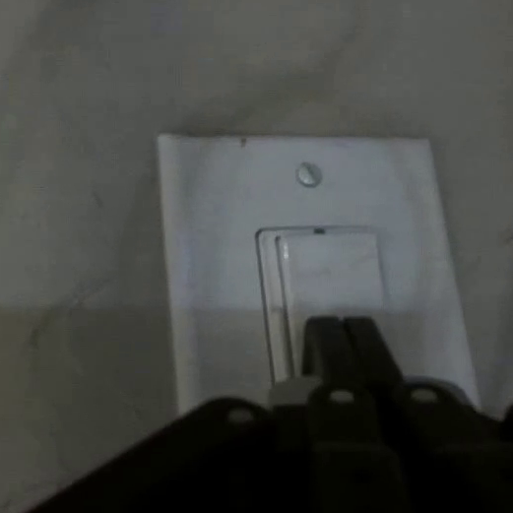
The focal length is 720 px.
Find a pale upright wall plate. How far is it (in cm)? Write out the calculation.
Position in the image: (215, 244)
Opposite edges: (167, 274), (452, 263)
Span in the image = √((452 − 167)² + (274 − 263)²) = 285 px
Actual span ≈ 7.9 cm
Depth = focal length × actual span / span in the image = 720 × 7.9 / 285 = 20.0 cm
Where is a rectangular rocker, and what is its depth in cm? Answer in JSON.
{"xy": [336, 269], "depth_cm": 19.0}
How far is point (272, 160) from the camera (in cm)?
19.6
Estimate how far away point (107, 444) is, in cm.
16.8
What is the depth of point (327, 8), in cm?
21.5
